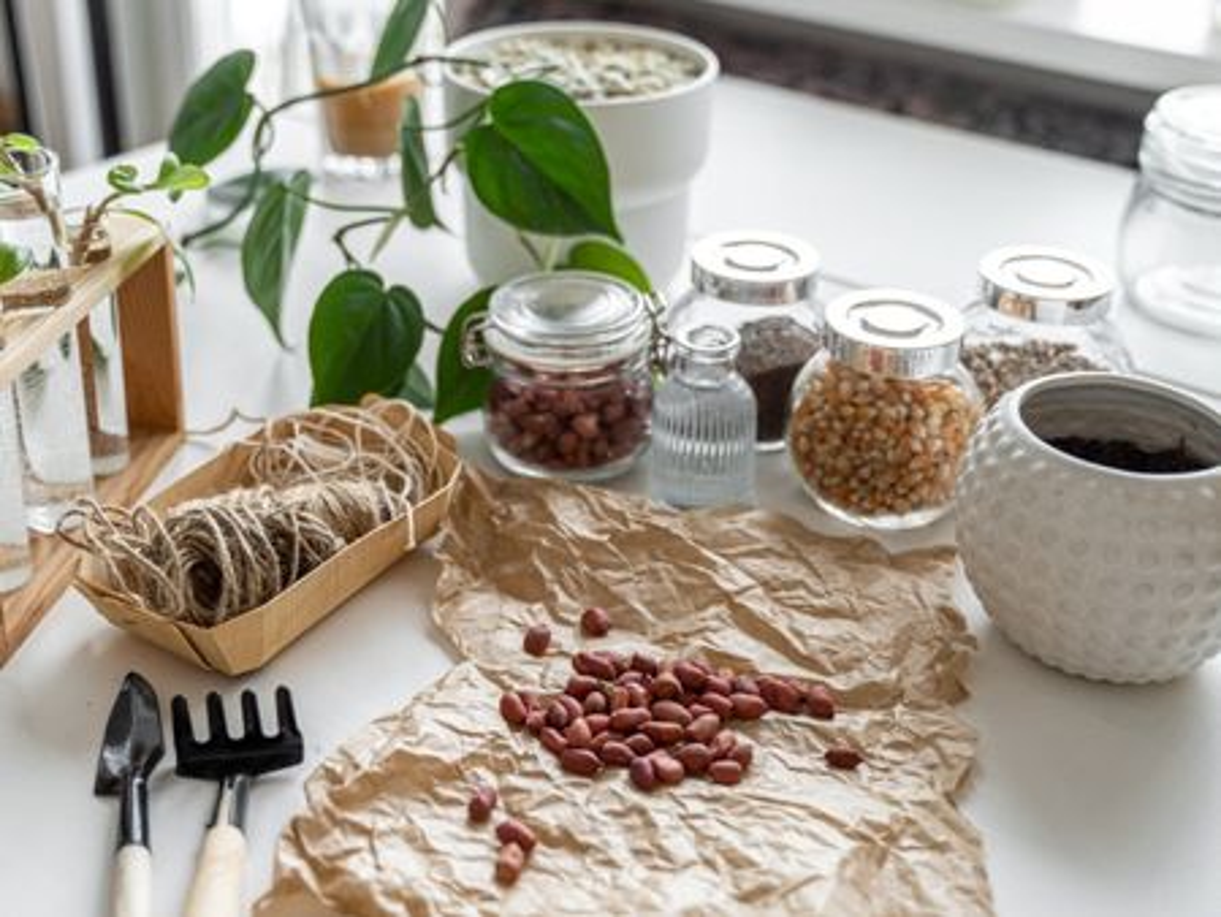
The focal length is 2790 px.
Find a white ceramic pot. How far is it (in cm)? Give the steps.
Pixel: (628, 142)
Endpoints: (465, 207), (709, 115)
Size in the image = √((709 - 465)² + (207 - 115)²) = 261 px
Actual size ≈ 13.3 cm
Distance from the camera = focal length · actual size / size in the image = 2790 · 13.3 / 261 = 142.2 cm
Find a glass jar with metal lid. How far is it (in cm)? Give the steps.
Pixel: (885, 411)
Endpoints: (872, 527), (899, 291)
Size in the image = √((899 - 872)² + (527 - 291)²) = 238 px
Actual size ≈ 10.8 cm
Distance from the camera = focal length · actual size / size in the image = 2790 · 10.8 / 238 = 126.6 cm
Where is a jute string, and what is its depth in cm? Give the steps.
Pixel: (267, 514)
Endpoints: (109, 581), (435, 440)
Size in the image = √((435 - 109)² + (581 - 440)²) = 355 px
Actual size ≈ 15.3 cm
Distance from the camera = focal length · actual size / size in the image = 2790 · 15.3 / 355 = 120.2 cm
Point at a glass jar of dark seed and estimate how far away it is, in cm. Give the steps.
Pixel: (758, 313)
Endpoints: (736, 231), (782, 446)
Size in the image = √((782 - 736)² + (446 - 231)²) = 220 px
Actual size ≈ 10.4 cm
Distance from the camera = focal length · actual size / size in the image = 2790 · 10.4 / 220 = 131.9 cm
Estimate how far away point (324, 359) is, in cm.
133.9
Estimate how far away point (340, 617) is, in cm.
122.8
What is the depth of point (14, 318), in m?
1.184
